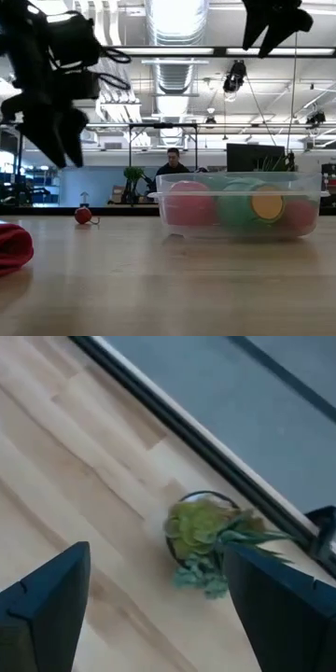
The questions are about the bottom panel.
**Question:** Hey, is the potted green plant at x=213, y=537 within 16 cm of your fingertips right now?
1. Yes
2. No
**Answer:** 2. No

